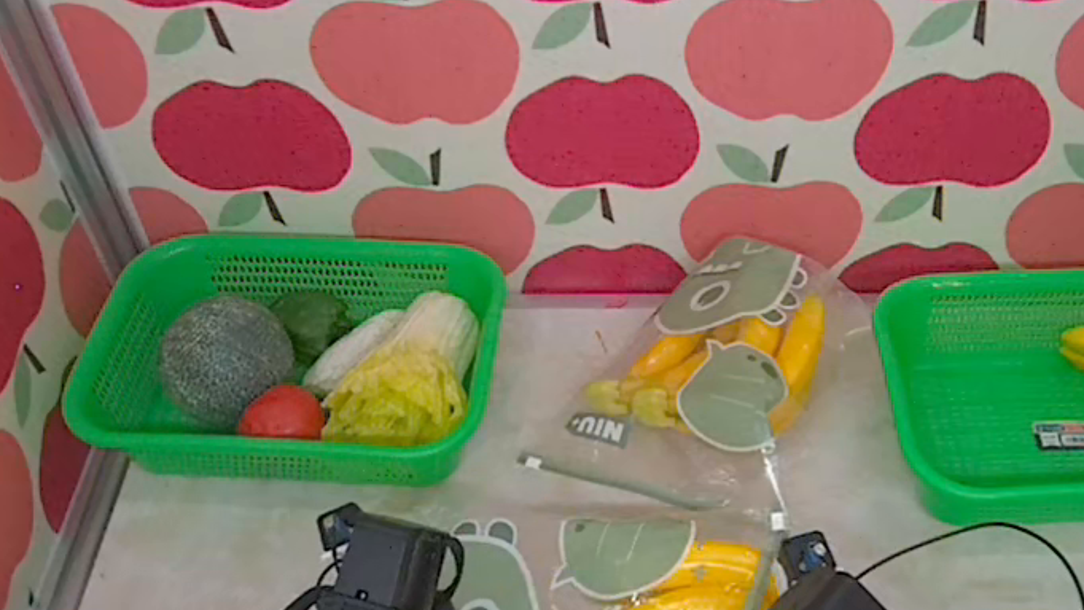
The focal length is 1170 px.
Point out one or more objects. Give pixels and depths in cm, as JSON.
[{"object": "red tomato", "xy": [285, 411], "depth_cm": 105.8}, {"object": "green broccoli head", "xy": [220, 352], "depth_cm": 104.8}, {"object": "bananas in far bag", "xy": [650, 389], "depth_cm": 108.9}, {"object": "yellow-green cabbage", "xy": [397, 376], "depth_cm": 102.9}, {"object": "green pepper", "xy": [311, 320], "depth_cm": 115.0}, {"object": "green basket with vegetables", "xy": [279, 355], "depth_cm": 108.0}]
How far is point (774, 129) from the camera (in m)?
1.128
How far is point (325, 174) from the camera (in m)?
1.158
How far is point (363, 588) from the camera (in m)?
0.696
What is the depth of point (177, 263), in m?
1.148
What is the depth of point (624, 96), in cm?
108.8
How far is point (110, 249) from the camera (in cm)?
118.2
